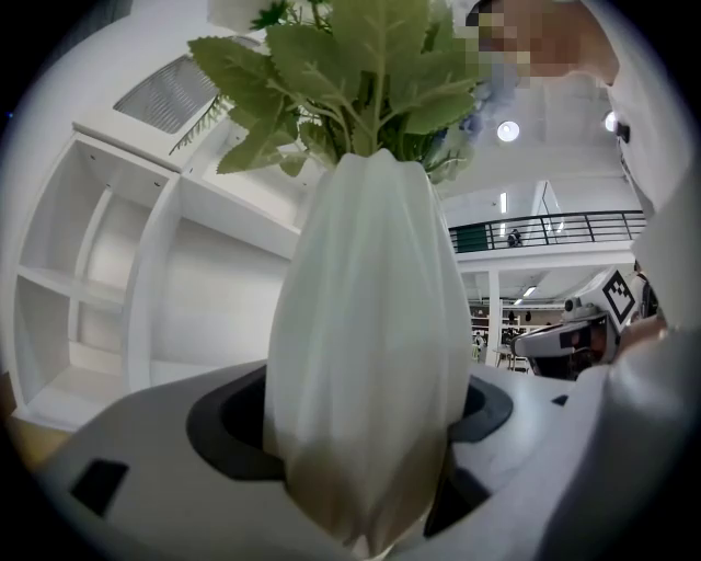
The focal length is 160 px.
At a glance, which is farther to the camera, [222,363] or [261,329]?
[261,329]

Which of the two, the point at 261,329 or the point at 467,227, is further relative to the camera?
the point at 467,227

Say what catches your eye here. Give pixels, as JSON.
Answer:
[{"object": "white ribbed vase", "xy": [367, 352]}]

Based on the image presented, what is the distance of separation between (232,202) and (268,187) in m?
0.243

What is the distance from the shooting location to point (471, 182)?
2.906 metres

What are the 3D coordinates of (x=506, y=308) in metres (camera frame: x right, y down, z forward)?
(3.937, 0.732, 3.345)

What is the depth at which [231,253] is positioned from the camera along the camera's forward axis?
495 mm

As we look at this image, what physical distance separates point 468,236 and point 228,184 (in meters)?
4.365

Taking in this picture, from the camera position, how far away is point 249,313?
53.4cm

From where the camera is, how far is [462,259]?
3235mm

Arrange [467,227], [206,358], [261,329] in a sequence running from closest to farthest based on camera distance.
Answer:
[206,358] → [261,329] → [467,227]

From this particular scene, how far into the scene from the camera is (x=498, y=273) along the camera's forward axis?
2.880 m

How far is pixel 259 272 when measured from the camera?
0.578m

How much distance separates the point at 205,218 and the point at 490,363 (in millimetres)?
4516

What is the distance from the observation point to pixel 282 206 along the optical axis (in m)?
0.612

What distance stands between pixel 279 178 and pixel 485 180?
4.159 meters

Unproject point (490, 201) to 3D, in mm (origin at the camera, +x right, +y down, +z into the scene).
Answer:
(3307, -1923, 3121)

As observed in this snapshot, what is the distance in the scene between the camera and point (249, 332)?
52.5 cm
